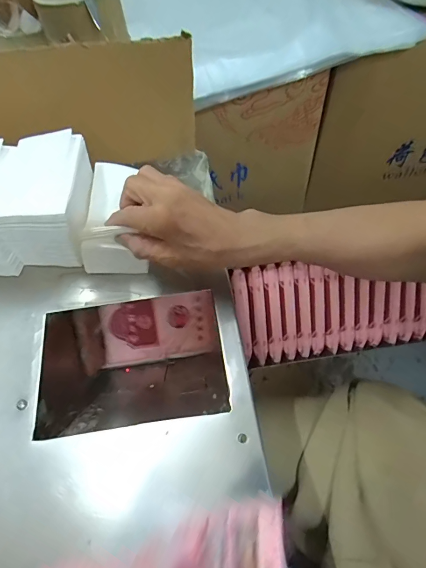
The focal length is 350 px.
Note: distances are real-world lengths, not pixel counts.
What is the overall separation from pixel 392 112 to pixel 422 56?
88mm

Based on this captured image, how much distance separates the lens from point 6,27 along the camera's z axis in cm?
44.7

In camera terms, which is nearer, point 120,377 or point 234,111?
point 120,377

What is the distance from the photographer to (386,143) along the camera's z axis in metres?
0.617

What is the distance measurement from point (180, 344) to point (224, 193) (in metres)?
0.301

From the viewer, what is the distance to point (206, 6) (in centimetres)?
57.5

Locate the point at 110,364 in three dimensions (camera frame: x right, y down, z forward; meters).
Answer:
(-0.145, 0.114, 0.494)

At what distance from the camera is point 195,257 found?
12.53 inches

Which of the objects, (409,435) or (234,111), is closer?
(409,435)

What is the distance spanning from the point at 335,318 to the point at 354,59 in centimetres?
33.4

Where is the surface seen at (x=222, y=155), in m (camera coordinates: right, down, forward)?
(0.015, -0.209, 0.585)

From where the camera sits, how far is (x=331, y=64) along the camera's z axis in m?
0.476

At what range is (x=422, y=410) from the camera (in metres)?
0.434

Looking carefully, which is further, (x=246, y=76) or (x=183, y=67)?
(x=246, y=76)

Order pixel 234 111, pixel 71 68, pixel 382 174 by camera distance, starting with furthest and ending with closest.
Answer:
pixel 382 174 → pixel 234 111 → pixel 71 68

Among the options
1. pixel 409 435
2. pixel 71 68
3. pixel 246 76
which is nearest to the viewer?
pixel 71 68

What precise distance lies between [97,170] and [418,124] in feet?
1.721

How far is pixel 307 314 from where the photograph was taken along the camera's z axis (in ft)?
1.413

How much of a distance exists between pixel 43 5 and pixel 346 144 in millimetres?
471

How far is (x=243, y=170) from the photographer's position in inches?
23.84

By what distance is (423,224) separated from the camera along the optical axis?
33.1cm

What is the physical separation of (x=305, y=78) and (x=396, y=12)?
0.159 metres

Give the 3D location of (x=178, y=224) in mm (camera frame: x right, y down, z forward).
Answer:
(-30, -51, 301)
